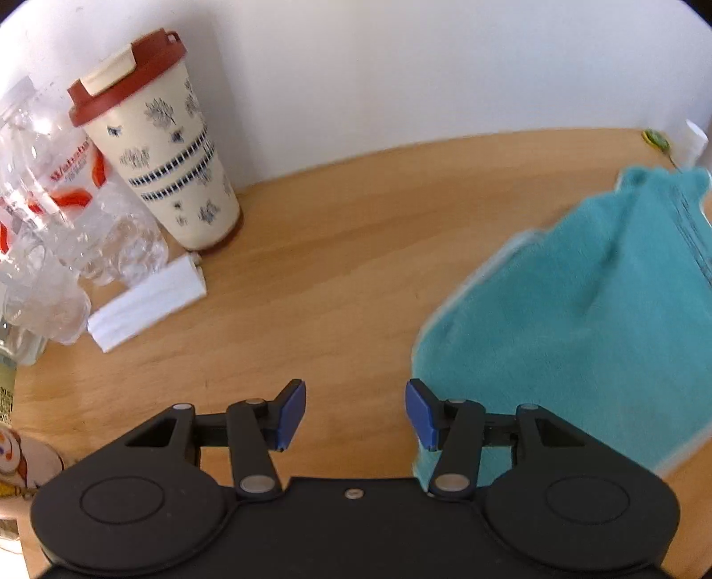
Where in the image do you see a wooden table, and how far from the camera (in centimeters)?
(x=312, y=276), 24.2 cm

